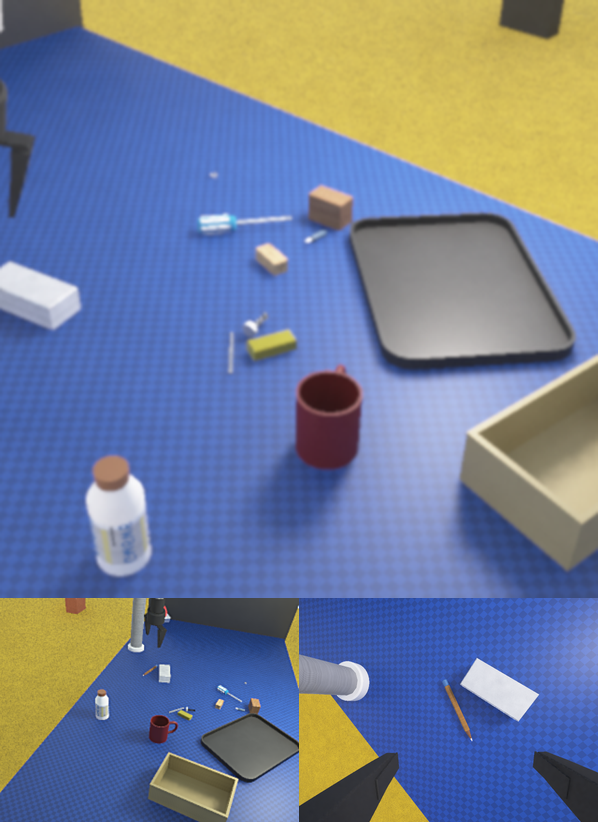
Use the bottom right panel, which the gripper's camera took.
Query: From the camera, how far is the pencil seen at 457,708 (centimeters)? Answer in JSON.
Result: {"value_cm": 26.5}
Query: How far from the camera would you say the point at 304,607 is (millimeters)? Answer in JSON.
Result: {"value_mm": 355}
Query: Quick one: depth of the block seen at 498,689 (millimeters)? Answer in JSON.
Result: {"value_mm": 222}
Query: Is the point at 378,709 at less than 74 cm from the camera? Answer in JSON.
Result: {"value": true}
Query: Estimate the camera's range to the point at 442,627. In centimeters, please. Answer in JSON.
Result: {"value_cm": 27.3}
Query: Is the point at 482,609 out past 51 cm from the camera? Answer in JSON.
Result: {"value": false}
